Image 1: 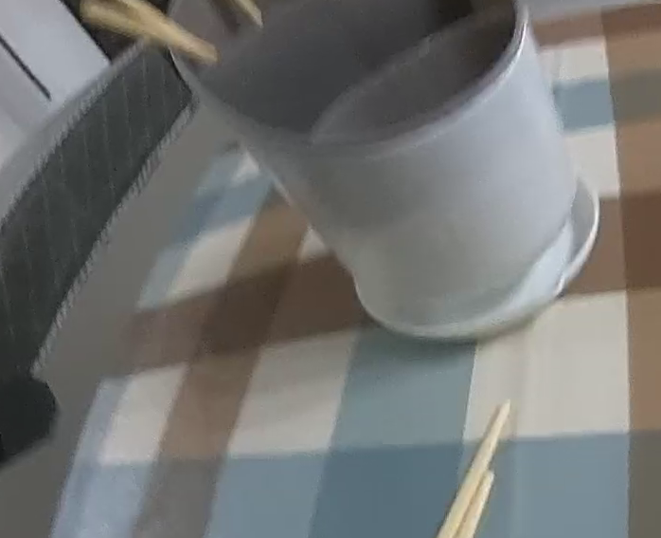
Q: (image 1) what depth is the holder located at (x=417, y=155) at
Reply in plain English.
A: 17.2 centimeters or so.
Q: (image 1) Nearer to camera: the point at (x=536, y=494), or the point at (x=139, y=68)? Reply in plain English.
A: Should be the point at (x=536, y=494).
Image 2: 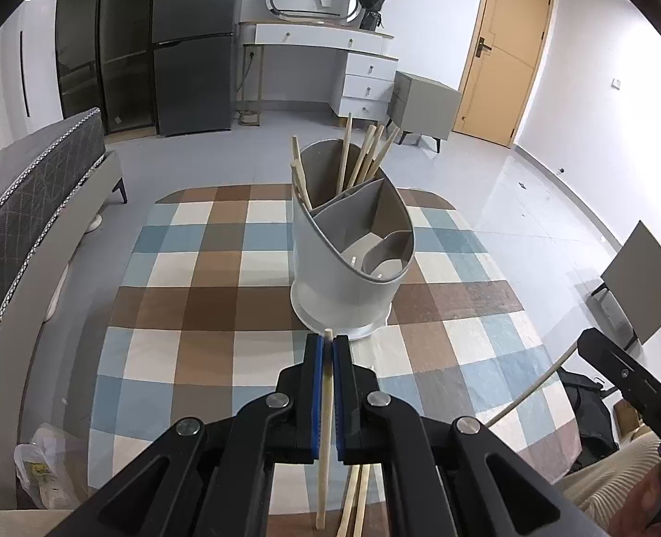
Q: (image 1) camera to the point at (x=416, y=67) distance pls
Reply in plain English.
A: Around 18.6 centimeters.
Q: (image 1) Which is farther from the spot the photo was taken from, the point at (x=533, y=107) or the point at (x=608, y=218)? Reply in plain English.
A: That's the point at (x=608, y=218).
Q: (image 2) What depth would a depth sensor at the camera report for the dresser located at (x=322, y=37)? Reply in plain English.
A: The dresser located at (x=322, y=37) sits about 125.9 centimeters away.
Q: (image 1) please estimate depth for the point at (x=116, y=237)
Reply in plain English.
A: Maybe 93.9 centimeters.
